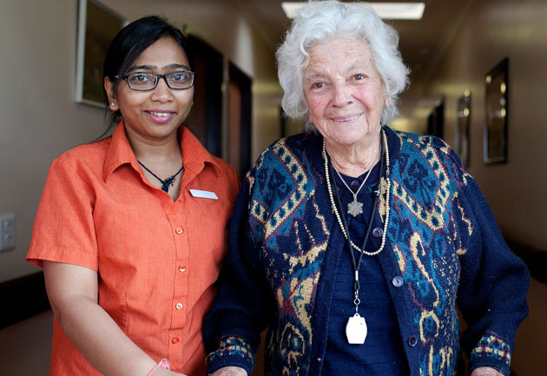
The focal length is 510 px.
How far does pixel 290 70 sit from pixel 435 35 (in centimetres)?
642

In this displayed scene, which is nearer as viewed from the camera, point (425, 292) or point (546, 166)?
point (425, 292)

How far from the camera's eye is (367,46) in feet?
4.70

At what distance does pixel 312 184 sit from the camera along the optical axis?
146 centimetres

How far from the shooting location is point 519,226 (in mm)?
3453

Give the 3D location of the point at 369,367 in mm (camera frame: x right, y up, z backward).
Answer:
(249, -466, -1312)

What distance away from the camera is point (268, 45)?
26.7 ft

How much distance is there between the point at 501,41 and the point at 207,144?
2.79 meters

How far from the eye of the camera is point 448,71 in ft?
25.0

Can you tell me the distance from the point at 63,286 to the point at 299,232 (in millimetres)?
622

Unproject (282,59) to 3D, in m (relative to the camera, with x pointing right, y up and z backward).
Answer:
(0.03, 0.39, -1.54)

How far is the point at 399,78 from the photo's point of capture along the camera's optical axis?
1498 mm

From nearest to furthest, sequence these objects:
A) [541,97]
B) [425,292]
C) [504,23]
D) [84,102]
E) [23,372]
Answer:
[425,292] < [23,372] < [84,102] < [541,97] < [504,23]

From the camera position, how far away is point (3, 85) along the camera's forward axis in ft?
6.55

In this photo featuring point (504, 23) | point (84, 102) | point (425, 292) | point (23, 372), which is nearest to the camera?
point (425, 292)

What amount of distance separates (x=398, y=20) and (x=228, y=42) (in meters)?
2.40

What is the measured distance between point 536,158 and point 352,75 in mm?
2177

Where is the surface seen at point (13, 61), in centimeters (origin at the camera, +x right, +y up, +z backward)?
(-105, 51, -205)

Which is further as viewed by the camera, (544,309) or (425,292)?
(544,309)

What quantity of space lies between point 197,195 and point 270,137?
276 inches

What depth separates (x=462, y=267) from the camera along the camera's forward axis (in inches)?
57.4

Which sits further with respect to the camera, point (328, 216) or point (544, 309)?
point (544, 309)

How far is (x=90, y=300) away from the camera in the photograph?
1.26m
